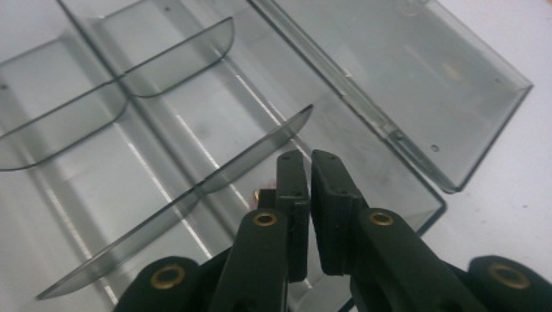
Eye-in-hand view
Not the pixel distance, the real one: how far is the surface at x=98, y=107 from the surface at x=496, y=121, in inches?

roughly 8.2 in

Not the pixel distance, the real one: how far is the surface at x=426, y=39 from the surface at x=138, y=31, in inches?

roughly 6.7 in

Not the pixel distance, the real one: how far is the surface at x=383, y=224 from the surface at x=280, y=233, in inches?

roughly 0.9 in

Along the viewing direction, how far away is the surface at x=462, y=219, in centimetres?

roughly 14.1 cm

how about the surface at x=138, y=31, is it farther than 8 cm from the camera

yep

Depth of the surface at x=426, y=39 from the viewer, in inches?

roughly 6.9 in

